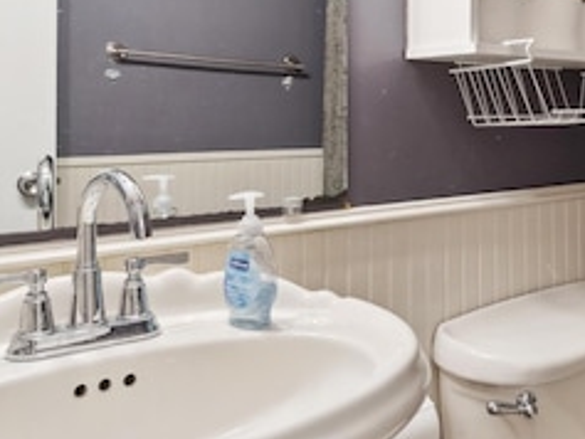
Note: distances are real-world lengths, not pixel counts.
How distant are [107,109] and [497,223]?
27.9 inches

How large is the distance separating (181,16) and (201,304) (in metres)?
0.41

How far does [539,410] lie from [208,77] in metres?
0.74

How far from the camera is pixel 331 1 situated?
118 cm

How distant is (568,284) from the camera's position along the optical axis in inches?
57.1

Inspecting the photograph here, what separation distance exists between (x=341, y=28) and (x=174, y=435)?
2.09 feet

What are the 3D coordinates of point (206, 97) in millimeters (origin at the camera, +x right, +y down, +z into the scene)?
(-117, -182, 1131)

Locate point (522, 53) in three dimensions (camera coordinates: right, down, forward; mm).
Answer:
(368, -269, 1122)

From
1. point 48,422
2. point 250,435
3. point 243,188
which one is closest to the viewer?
point 250,435

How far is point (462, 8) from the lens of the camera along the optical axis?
1098mm

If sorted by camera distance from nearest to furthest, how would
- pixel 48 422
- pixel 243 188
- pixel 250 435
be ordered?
pixel 250 435 → pixel 48 422 → pixel 243 188

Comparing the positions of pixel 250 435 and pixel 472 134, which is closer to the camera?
pixel 250 435

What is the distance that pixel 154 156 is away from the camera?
3.64ft

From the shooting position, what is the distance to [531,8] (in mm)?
1185

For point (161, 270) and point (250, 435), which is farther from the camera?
point (161, 270)

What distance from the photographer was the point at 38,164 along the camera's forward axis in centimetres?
104

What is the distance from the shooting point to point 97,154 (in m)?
1.08

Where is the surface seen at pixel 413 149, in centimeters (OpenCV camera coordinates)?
(21, -12, 128)

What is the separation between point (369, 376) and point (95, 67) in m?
0.56

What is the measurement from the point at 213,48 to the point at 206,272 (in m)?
0.33

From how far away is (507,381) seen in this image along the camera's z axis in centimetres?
114

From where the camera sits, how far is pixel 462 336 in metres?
1.25
